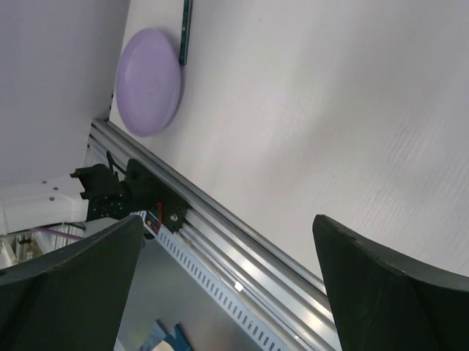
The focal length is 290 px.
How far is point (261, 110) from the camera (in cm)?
39.8
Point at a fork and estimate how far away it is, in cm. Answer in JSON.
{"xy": [186, 29], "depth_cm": 47.6}
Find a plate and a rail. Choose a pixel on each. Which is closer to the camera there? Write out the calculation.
Plate: at (149, 80), depth ≈ 55.8 cm
Rail: at (220, 219), depth ≈ 47.2 cm
Depths: 47.2 < 55.8
Closer to the camera: rail
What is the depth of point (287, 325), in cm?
40.0
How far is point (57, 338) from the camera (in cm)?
7.6
